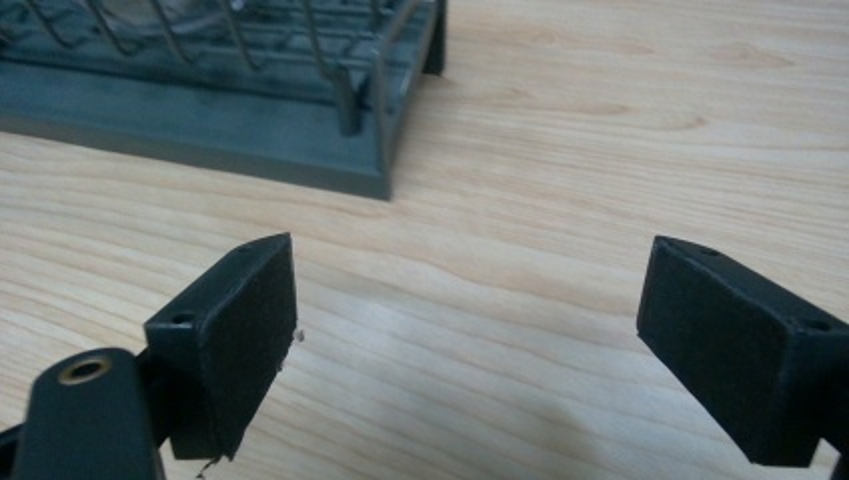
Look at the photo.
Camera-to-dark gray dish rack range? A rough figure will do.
The distance from the camera to the dark gray dish rack is 18 centimeters.

